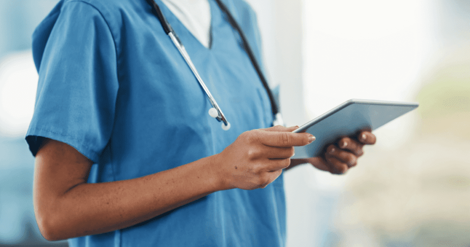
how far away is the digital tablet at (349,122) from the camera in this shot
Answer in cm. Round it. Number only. 47
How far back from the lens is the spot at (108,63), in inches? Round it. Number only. 17
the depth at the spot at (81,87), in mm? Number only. 406
